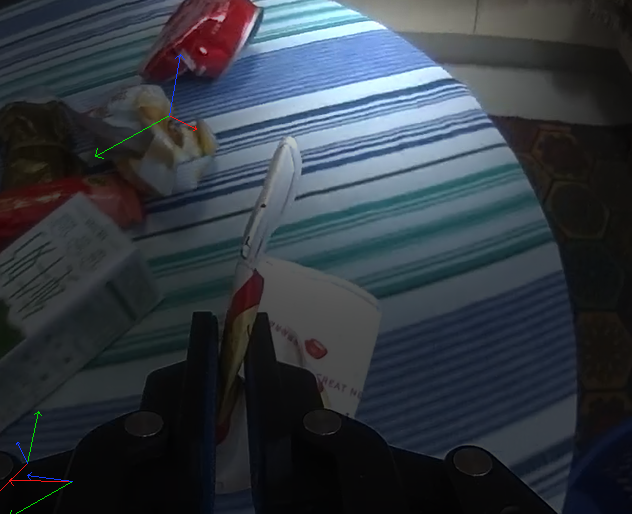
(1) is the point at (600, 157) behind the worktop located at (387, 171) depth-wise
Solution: yes
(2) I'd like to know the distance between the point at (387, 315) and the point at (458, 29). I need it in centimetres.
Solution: 90.3 cm
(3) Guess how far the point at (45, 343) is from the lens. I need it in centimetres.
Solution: 15.5 cm
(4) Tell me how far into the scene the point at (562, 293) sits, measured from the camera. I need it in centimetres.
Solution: 19.7 cm
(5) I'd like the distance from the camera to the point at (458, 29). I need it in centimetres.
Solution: 90.8 cm
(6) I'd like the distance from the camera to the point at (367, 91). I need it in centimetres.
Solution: 27.0 cm
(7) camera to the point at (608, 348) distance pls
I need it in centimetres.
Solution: 65.4 cm
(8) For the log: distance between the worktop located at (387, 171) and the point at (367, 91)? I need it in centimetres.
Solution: 6.3 cm
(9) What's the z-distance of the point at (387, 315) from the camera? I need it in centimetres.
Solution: 19.6 cm
